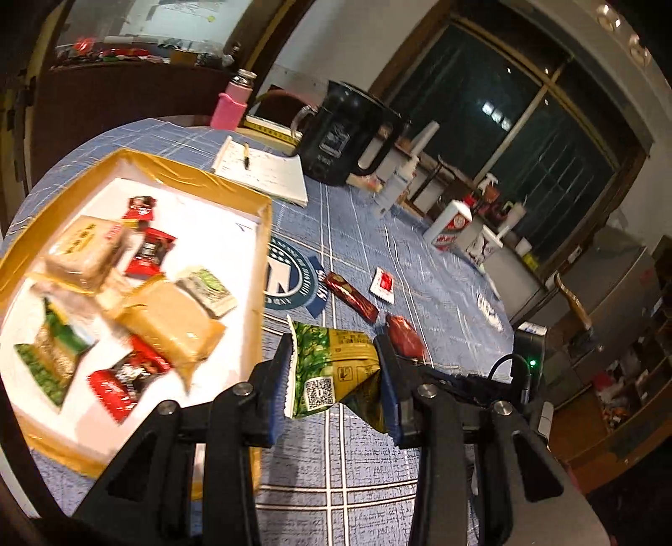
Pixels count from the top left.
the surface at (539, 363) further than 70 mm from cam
yes

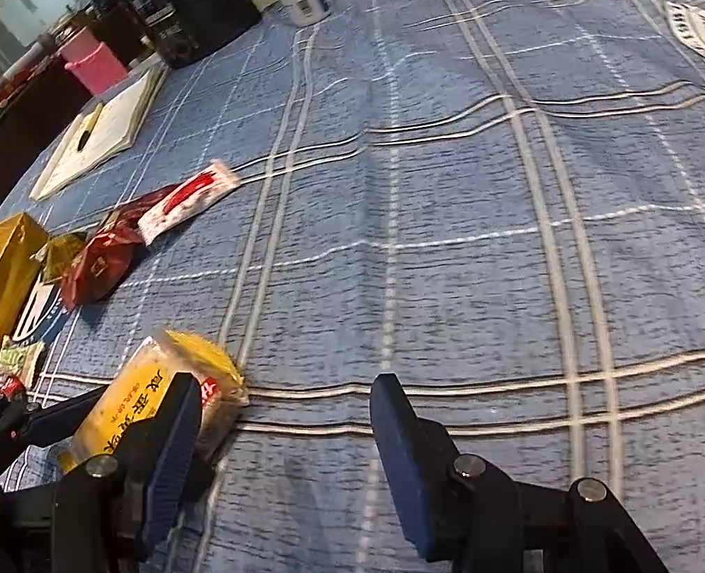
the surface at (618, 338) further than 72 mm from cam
yes

